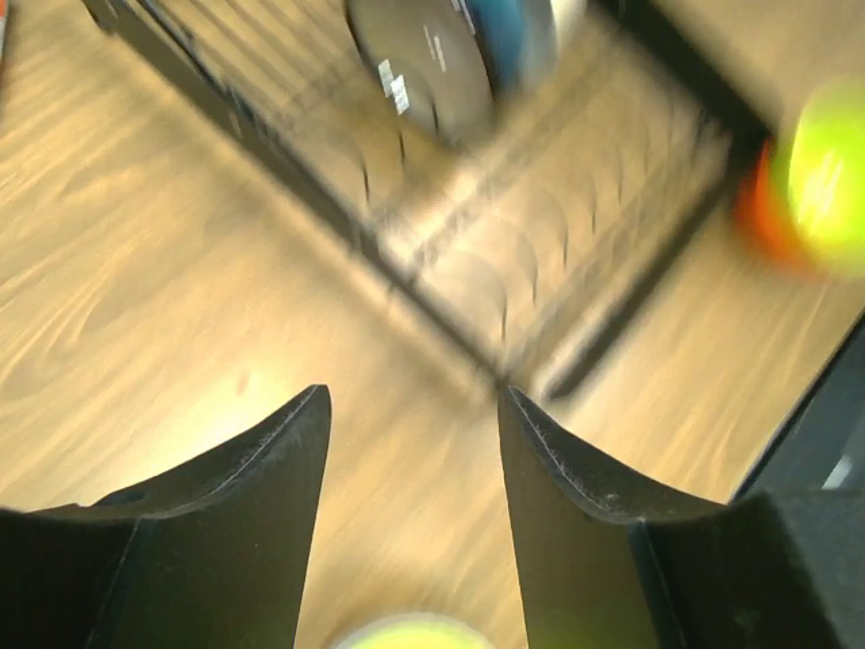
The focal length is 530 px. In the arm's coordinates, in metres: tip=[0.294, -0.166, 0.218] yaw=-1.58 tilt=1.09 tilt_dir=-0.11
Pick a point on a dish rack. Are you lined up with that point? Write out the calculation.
Dish rack: at (530, 237)
Going straight down, the gripper lands at: (370, 421)
Error right in the image ≈ 0.113 m
Error up in the image ≈ 0.134 m
Image right, in the arm's axes = (cos(yaw), sin(yaw)) = (cos(-1.58), sin(-1.58)) = (-0.009, -1.000)
Image up, in the arm's axes = (-sin(yaw), cos(yaw)) = (1.000, -0.009)
Move = error right × image right + error up × image up = 0.113 × (-0.009, -1.000) + 0.134 × (1.000, -0.009) = (0.133, -0.114) m
Target = tip + move = (0.294, -0.166) + (0.133, -0.114) = (0.427, -0.280) m
Distance to move = √(0.133² + (-0.114)²) = 0.175 m
Lined up (within 0.02 m)? 0.175 ≥ 0.02, so no
